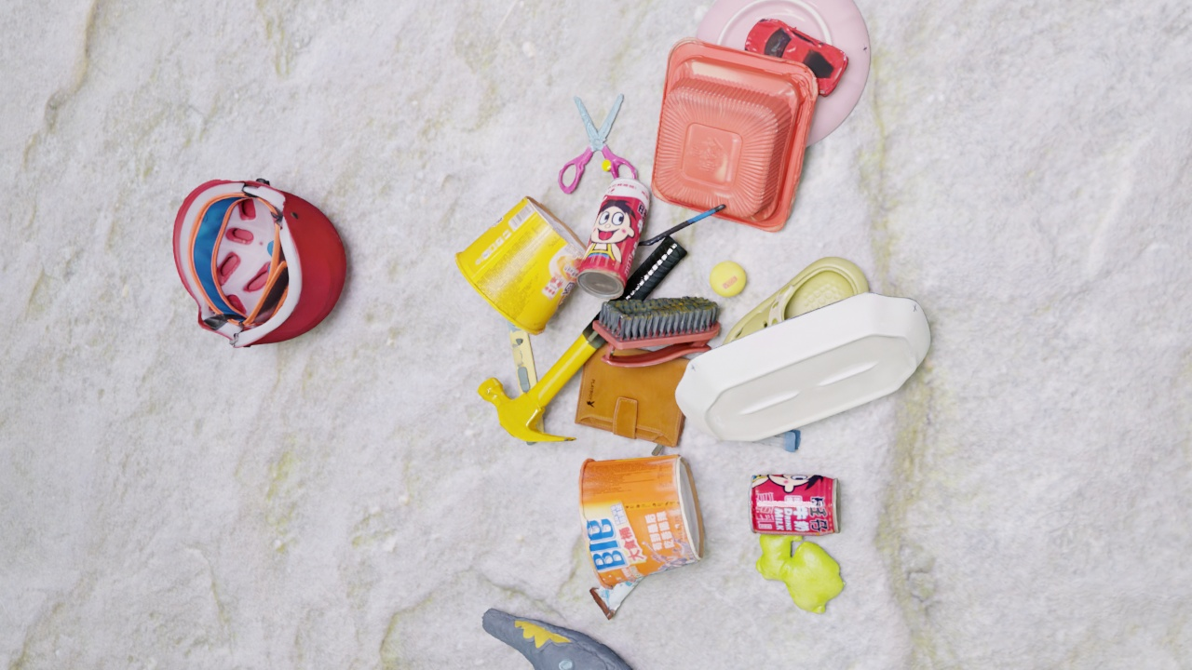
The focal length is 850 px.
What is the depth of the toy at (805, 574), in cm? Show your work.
Edges: (760, 535), (834, 597)
True size across the view ≈ 10.9 cm
Size in pixels = √((834 − 760)² + (597 − 535)²) = 97 px
Depth = focal length × true size / size in pixels = 850 × 10.9 / 97 = 95.5 cm
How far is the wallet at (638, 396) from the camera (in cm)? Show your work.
Edges: (577, 401), (684, 417)
True size across the view ≈ 12.8 cm
Size in pixels = √((684 − 577)² + (417 − 401)²) = 108 px
Depth = focal length × true size / size in pixels = 850 × 12.8 / 108 = 100.7 cm
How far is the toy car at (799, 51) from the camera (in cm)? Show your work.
Edges: (753, 26), (840, 79)
True size across the view ≈ 10.3 cm
Size in pixels = √((840 − 753)² + (79 − 26)²) = 102 px
Depth = focal length × true size / size in pixels = 850 × 10.3 / 102 = 85.8 cm
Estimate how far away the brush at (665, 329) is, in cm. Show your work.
Edges: (592, 333), (720, 328)
True size across the view ≈ 14.1 cm
Size in pixels = √((720 − 592)² + (333 − 328)²) = 128 px
Depth = focal length × true size / size in pixels = 850 × 14.1 / 128 = 93.6 cm
